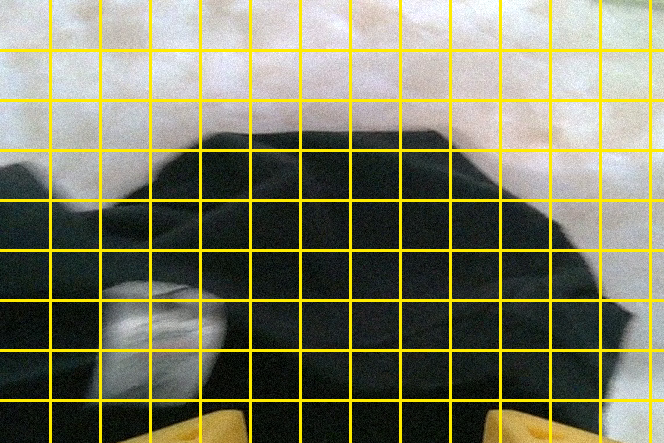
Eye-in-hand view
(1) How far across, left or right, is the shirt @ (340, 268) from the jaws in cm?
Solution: Left by 1.0 centimeters
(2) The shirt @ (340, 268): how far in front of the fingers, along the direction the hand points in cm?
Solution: 11.5 centimeters
